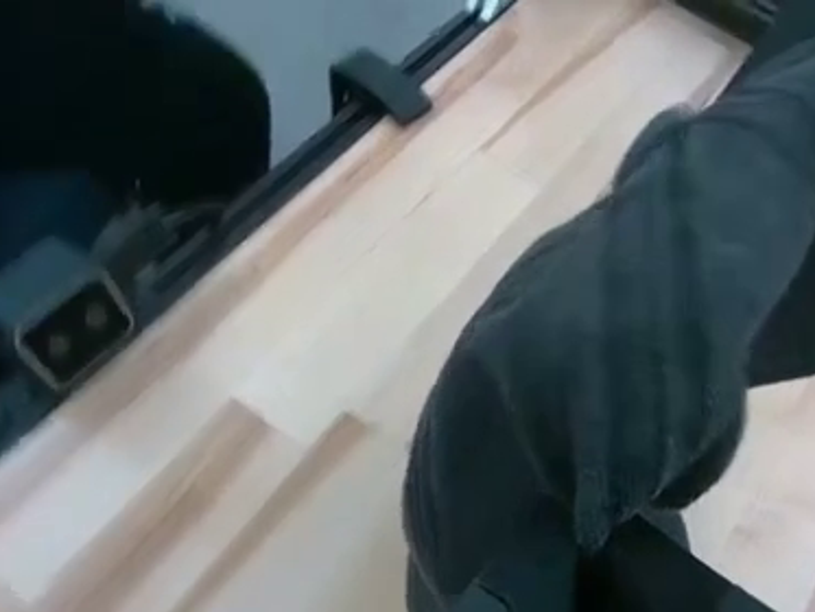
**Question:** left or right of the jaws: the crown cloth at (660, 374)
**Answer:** Right

